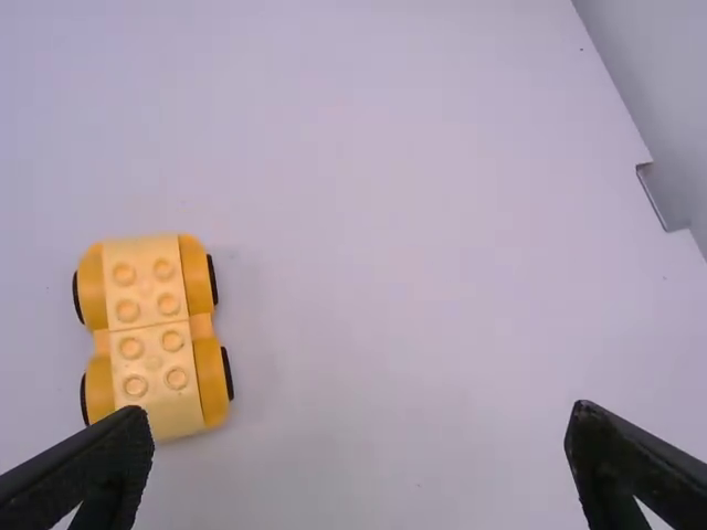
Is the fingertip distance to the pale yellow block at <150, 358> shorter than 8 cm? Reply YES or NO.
NO
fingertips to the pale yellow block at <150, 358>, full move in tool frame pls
8.4 cm to the left / 3.6 cm down / 7.2 cm forward
